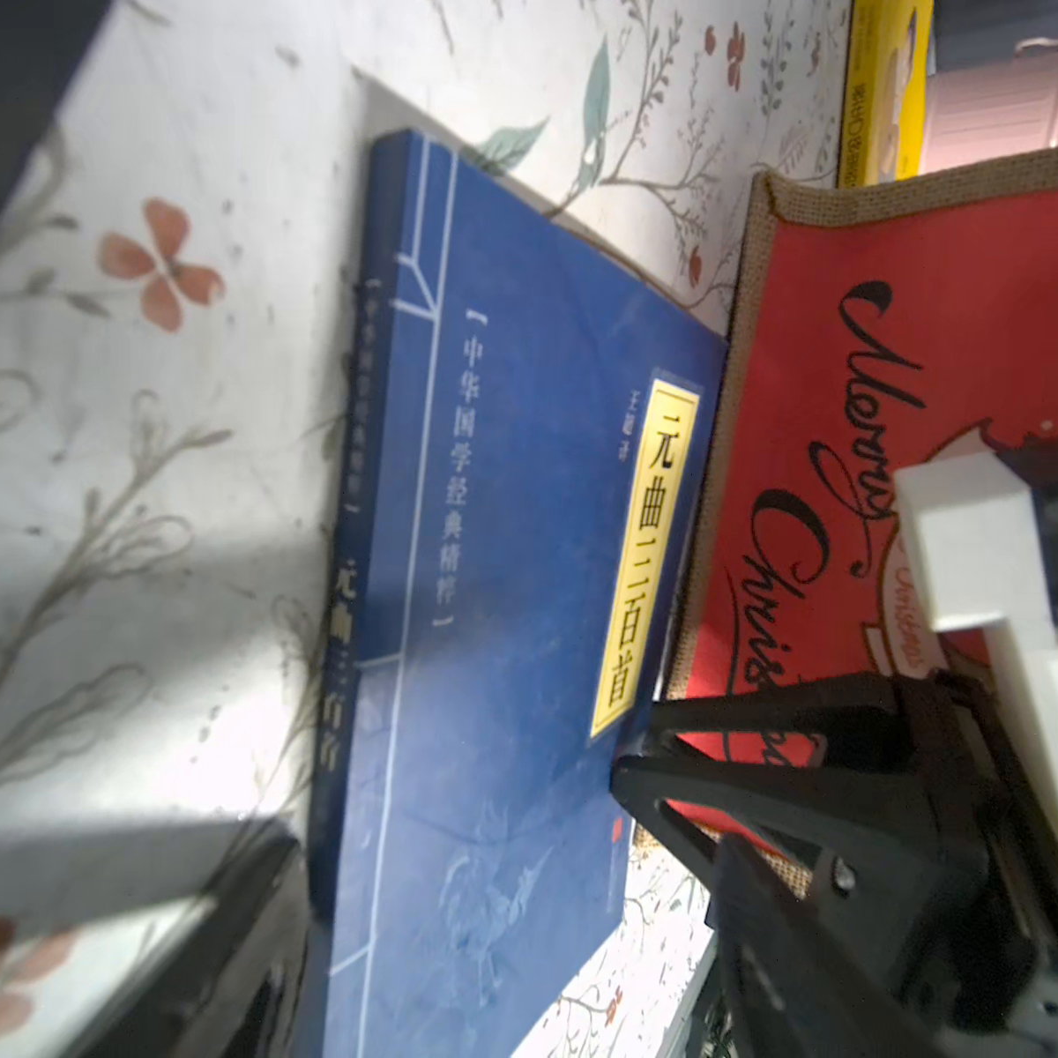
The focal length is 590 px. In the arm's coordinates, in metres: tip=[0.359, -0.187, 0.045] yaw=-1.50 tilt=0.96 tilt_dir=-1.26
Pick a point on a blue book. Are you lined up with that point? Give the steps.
Blue book: at (537, 380)
Where the gripper would land, going straight down: (420, 813)
Error right in the picture ≈ 0.036 m
Error up in the picture ≈ 0.069 m
Picture right, in the arm's axes = (cos(yaw), sin(yaw)) = (cos(-1.50), sin(-1.50)) = (0.071, -0.997)
Picture up, in the arm's axes = (-sin(yaw), cos(yaw)) = (0.997, 0.071)
Move = error right · picture right + error up · picture up = 0.036 · (0.071, -0.997) + 0.069 · (0.997, 0.071) = (0.071, -0.031) m
Target = tip + move = (0.359, -0.187) + (0.071, -0.031) = (0.430, -0.218) m
Distance to move = √(0.071² + (-0.031)²) = 0.077 m
Lined up (within 0.02 m)? 0.077 ≥ 0.02, so no
